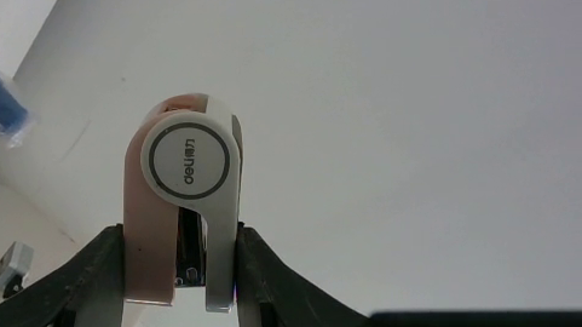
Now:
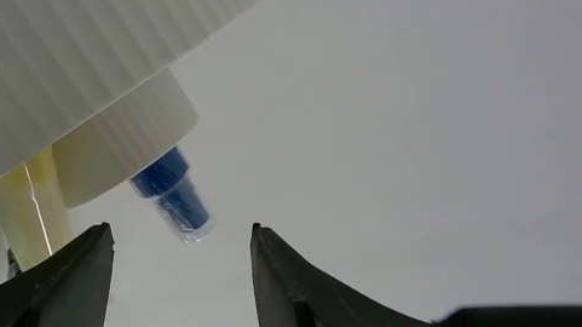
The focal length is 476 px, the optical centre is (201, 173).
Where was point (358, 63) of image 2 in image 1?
out of view
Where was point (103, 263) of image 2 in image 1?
on the gripper
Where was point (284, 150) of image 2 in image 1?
[267, 103]
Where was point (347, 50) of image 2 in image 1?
out of view
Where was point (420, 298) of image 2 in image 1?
[450, 229]
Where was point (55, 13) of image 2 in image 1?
out of view
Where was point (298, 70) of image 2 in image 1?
[256, 14]
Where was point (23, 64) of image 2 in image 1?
out of view
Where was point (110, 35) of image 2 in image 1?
out of view
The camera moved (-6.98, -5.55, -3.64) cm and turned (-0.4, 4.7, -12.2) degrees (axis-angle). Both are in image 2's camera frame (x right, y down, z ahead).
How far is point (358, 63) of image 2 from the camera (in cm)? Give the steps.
In image 1: out of view, so can't triangulate
Estimated depth ≈ 62.2 cm
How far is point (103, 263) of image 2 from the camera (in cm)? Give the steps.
In image 1: it moves with the camera, so can't triangulate
Estimated depth ≈ 13.2 cm
